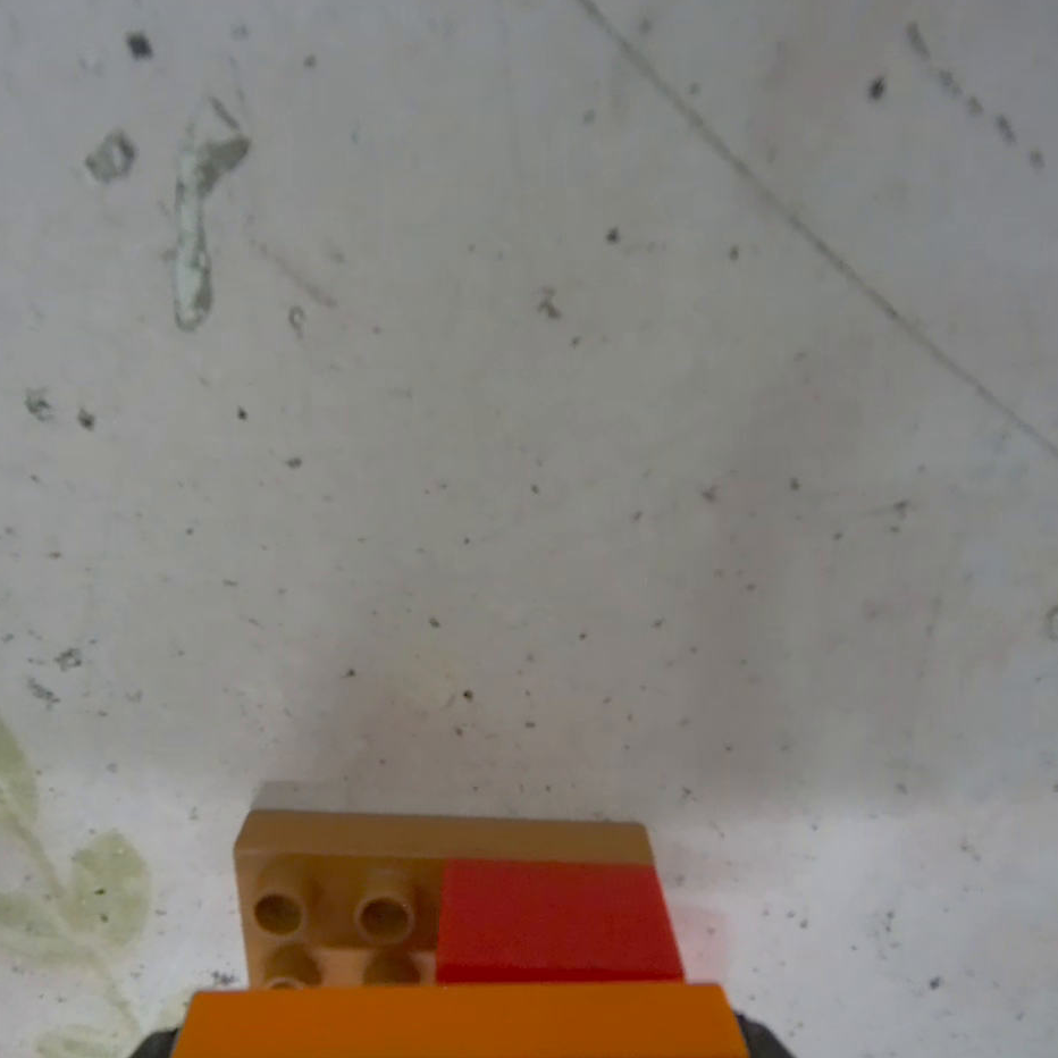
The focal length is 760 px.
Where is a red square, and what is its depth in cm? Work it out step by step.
Pixel: (537, 922)
Endpoints: (439, 921), (669, 921)
Size in pixels = 669 - 439 = 230 px
Physical size ≈ 3.2 cm
Depth = focal length * physical size / size in pixels = 760 * 3.2 / 230 = 10.6 cm
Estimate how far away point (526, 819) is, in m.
0.12
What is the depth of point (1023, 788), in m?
0.12
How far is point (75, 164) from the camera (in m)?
0.09
